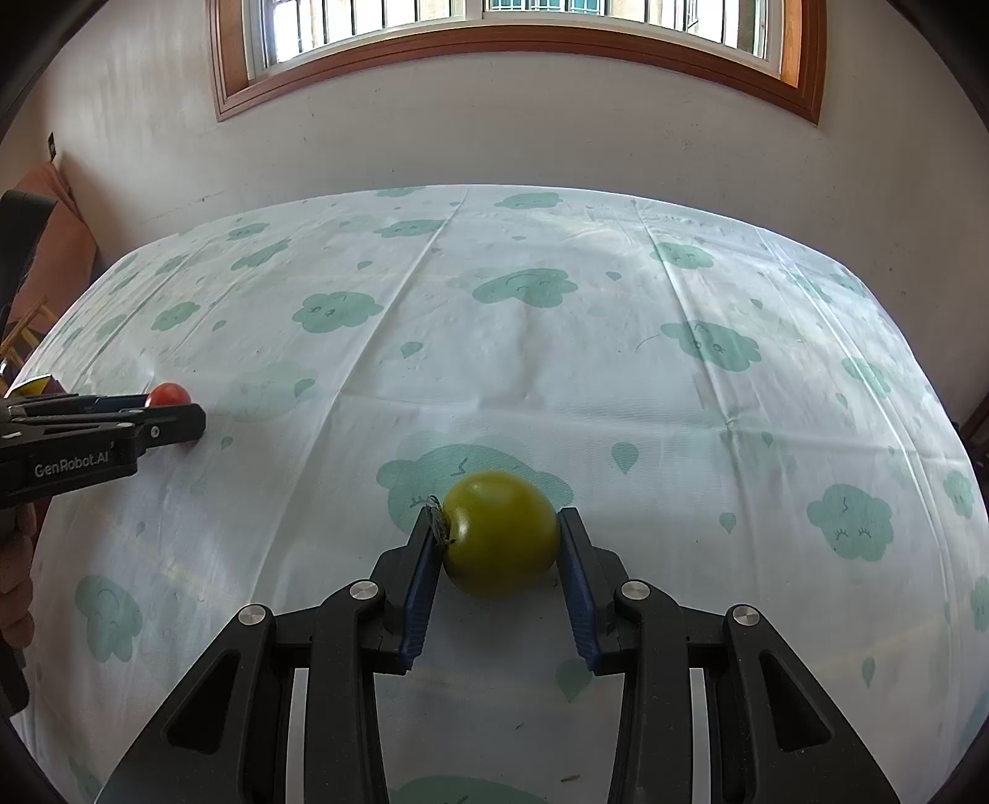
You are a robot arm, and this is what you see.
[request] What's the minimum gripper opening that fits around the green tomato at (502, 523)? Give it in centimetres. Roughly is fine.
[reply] 3 centimeters
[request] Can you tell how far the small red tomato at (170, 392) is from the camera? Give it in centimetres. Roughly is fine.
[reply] 14 centimeters
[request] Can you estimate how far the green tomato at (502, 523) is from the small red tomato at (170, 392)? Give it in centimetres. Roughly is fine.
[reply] 18 centimeters
